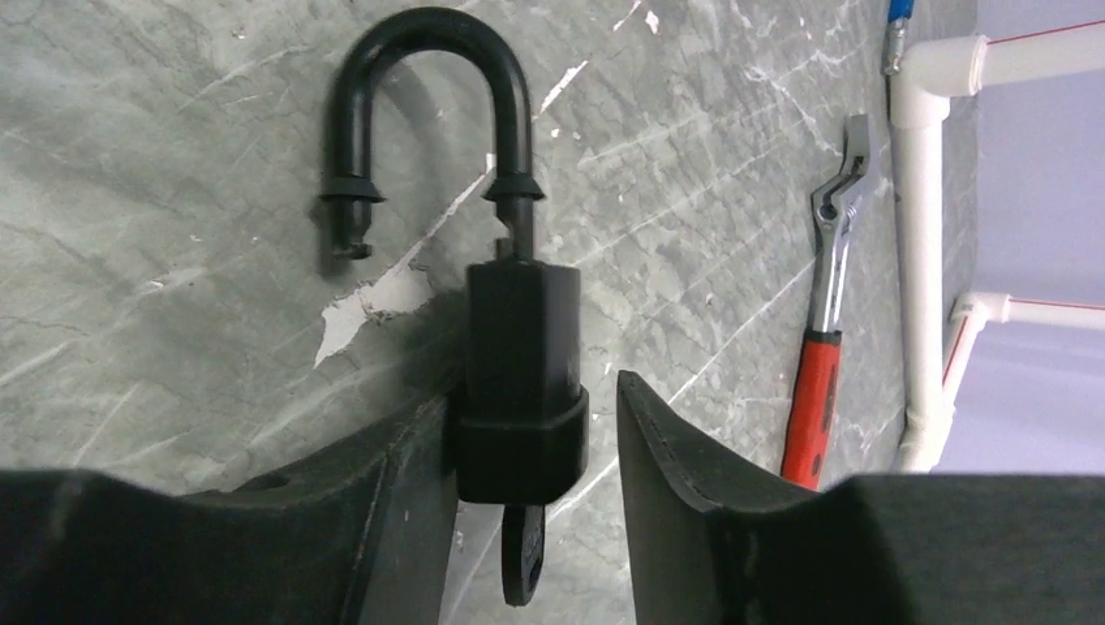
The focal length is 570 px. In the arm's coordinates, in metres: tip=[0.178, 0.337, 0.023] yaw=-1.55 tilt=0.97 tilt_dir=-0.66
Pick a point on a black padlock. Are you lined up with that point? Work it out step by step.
Black padlock: at (519, 378)
Spot straight below the gripper: (498, 366)
Error right in the image ≈ -0.024 m (as if seen from straight overhead; perspective puts the point's pixel right of the landing spot)
Error up in the image ≈ 0.010 m (as if seen from straight overhead; perspective puts the point's pixel below the landing spot)
Image right, in the arm's axes = (cos(yaw), sin(yaw)) = (cos(-1.55), sin(-1.55)) = (0.021, -1.000)
Image up, in the arm's axes = (-sin(yaw), cos(yaw)) = (1.000, 0.021)
Move = error right × image right + error up × image up = -0.024 × (0.021, -1.000) + 0.010 × (1.000, 0.021) = (0.009, 0.024) m
Goal = tip + move = (0.178, 0.337) + (0.009, 0.024) = (0.187, 0.361) m
Length of the move = √(0.009² + 0.024²) = 0.026 m
Lined up (within 0.02 m)? 0.026 ≥ 0.02, so no
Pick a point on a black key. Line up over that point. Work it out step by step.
Black key: at (525, 564)
Spot straight below the gripper: (498, 366)
Error right in the image ≈ -0.019 m (as if seen from straight overhead; perspective puts the point's pixel right of the landing spot)
Error up in the image ≈ -0.036 m
Image right, in the arm's axes = (cos(yaw), sin(yaw)) = (cos(-1.55), sin(-1.55)) = (0.021, -1.000)
Image up, in the arm's axes = (-sin(yaw), cos(yaw)) = (1.000, 0.021)
Move = error right × image right + error up × image up = -0.019 × (0.021, -1.000) + (-0.036) × (1.000, 0.021) = (-0.036, 0.018) m
Goal = tip + move = (0.178, 0.337) + (-0.036, 0.018) = (0.142, 0.355) m
Length of the move = √((-0.036)² + 0.018²) = 0.040 m
Lined up before moving (within 0.02 m)? 0.040 ≥ 0.02, so no
